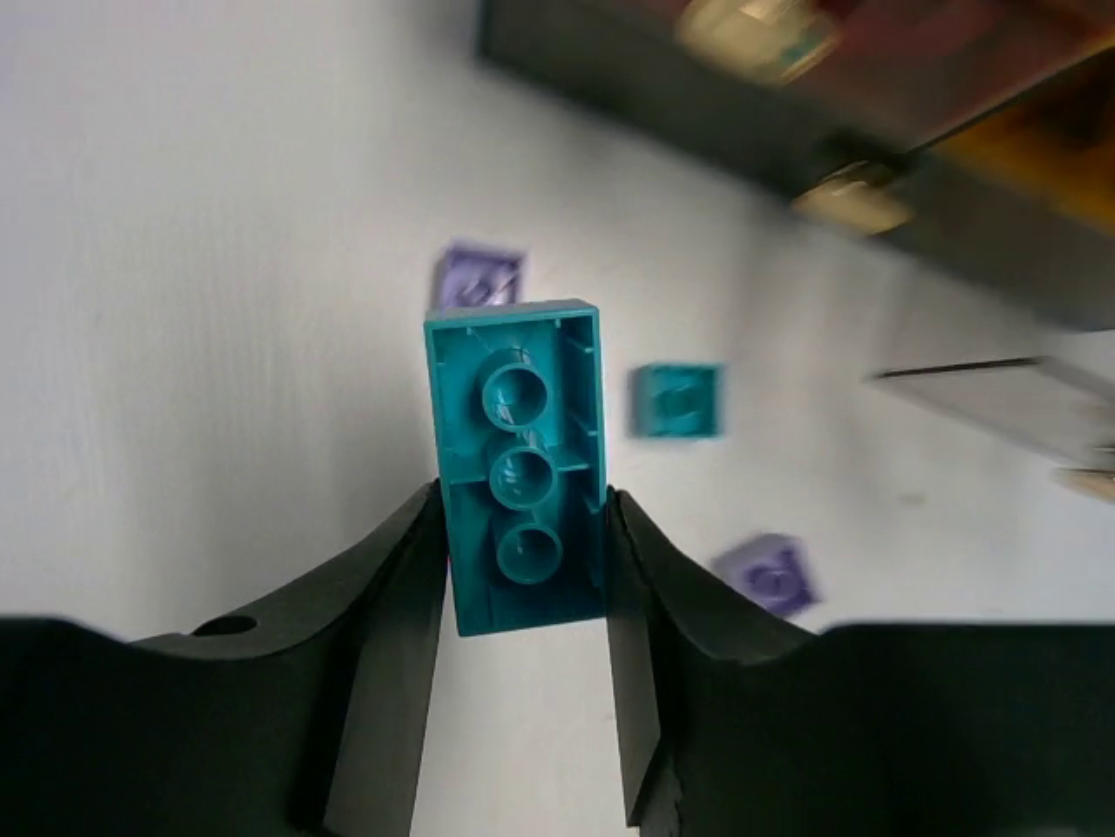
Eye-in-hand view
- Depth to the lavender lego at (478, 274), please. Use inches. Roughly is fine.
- The depth is 11 inches.
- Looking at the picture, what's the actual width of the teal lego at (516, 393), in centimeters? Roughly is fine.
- I'd put it at 3 centimeters.
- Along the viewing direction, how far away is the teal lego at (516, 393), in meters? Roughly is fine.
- 0.13 meters.
